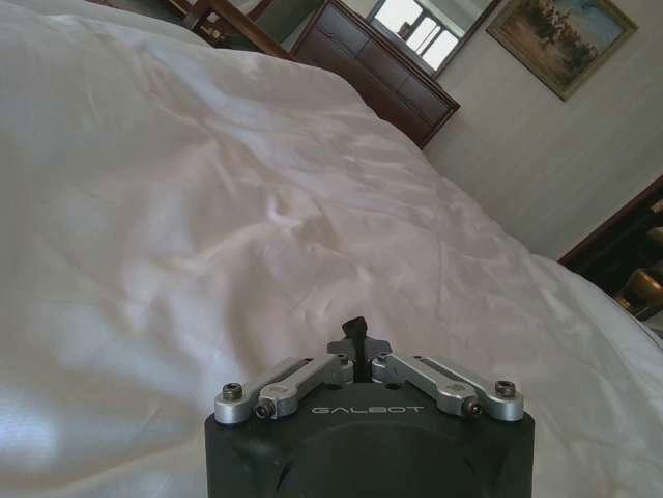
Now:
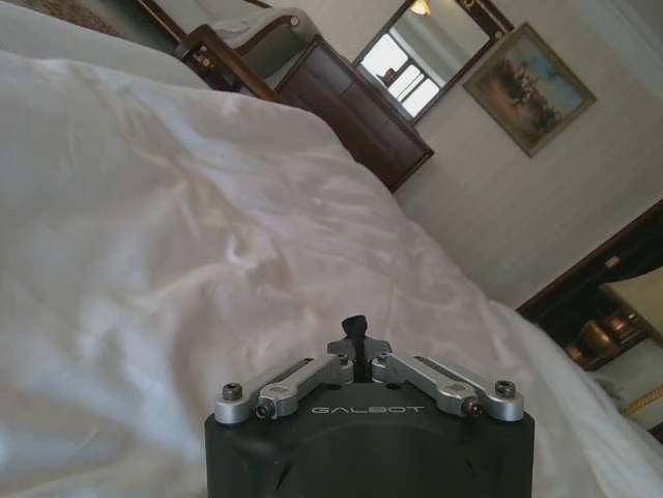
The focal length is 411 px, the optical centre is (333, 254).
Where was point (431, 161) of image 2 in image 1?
[457, 115]
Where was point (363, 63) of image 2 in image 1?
[377, 18]
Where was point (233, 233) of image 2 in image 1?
[272, 192]
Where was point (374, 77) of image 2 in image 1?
[390, 31]
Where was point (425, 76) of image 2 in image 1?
[442, 27]
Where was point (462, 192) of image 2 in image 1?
[491, 145]
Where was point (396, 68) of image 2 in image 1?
[411, 22]
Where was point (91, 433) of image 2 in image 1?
[152, 410]
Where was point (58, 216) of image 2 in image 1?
[87, 176]
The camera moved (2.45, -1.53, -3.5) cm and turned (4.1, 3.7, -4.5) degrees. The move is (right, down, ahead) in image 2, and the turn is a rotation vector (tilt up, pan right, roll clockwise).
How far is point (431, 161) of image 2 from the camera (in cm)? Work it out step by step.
Match in image 1: (457, 115)
Lens distortion: small
With the camera's turn undone = (457, 115) rotated by (-4.1, -3.7, 4.5) degrees = (435, 158)
Parallax in x = 435 − 431 = 4 px, too small to triangulate
Estimated depth ≈ 328.5 cm
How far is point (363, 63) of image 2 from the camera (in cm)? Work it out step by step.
Match in image 1: (377, 18)
Lens distortion: small
With the camera's turn undone = (377, 18) rotated by (-4.1, -3.7, 4.5) degrees = (366, 60)
Parallax in x = 366 − 363 = 3 px, too small to triangulate
Estimated depth ≈ 311.8 cm
